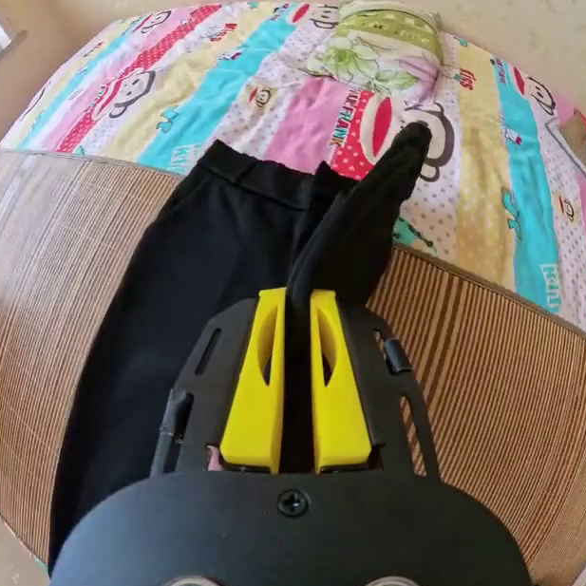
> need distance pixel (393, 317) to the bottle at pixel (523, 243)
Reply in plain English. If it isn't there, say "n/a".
n/a
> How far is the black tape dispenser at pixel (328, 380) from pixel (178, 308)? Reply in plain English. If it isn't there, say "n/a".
n/a
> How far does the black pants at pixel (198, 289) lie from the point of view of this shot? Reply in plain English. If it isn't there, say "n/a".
It's roughly 30.7 cm from the lens.
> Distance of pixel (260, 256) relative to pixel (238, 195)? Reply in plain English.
Roughly 10.0 cm.
